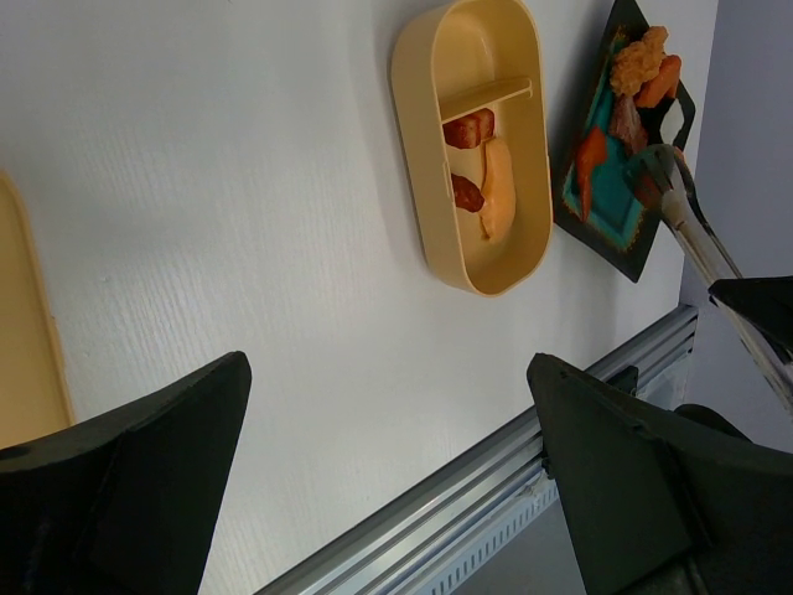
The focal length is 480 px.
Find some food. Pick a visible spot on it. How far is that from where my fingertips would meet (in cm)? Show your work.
Where the fingertips would meet: pixel (392, 364), depth ≈ 14.9 cm
Food: pixel (468, 130), depth ≈ 31.8 cm
Forward = object depth - fingertip depth = 31.8 - 14.9 = 16.9 cm
Right of the fingertips ≈ 4.8 cm
Down from the fingertips ≈ -13.2 cm
Total distance = sqrt(forward^2 + right^2 + down^2) = sqrt(16.9^2 + 4.8^2 + (-13.2)^2) = 22.0 cm
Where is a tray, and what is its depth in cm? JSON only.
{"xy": [464, 58], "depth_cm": 32.5}
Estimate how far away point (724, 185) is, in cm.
67.6
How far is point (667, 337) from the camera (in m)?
0.700
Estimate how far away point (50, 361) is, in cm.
21.2
